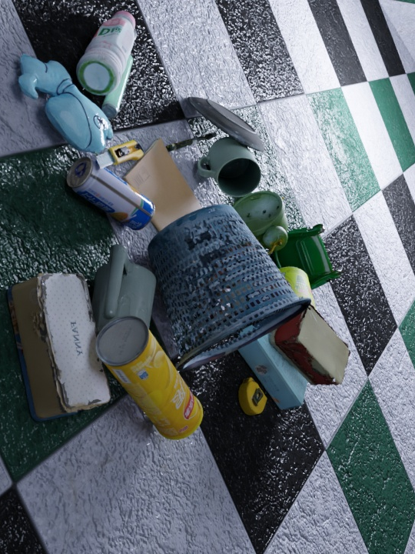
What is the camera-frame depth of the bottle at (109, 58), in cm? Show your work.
Edges: (131, 14), (86, 90)
Physical size parallel to the image plane ≈ 14.3 cm
Apparent size = sqrt((131 - 86)^2 + (90 - 14)^2) = 88 px
Focal length ≈ 710 px
Depth = focal length * physical size / apparent size = 710 * 14.3 / 88 = 115.4 cm
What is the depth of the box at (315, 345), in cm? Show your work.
Edges: (286, 321), (341, 383)
Physical size parallel to the image plane ≈ 14.9 cm
Apparent size = sqrt((341 - 286)^2 + (383 - 321)^2) = 83 px
Depth = focal length * physical size / apparent size = 710 * 14.9 / 83 = 127.5 cm
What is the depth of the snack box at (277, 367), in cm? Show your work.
Edges: (252, 341), (301, 405)
Physical size parallel to the image plane ≈ 14.6 cm
Apparent size = sqrt((301 - 252)^2 + (405 - 341)^2) = 81 px
Depth = focal length * physical size / apparent size = 710 * 14.6 / 81 = 128.0 cm
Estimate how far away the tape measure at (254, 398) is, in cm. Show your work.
Edges: (252, 377), (252, 415)
Physical size parallel to the image plane ≈ 6.5 cm
Apparent size = 415 - 377 = 38 px
Depth = focal length * physical size / apparent size = 710 * 6.5 / 38 = 121.4 cm
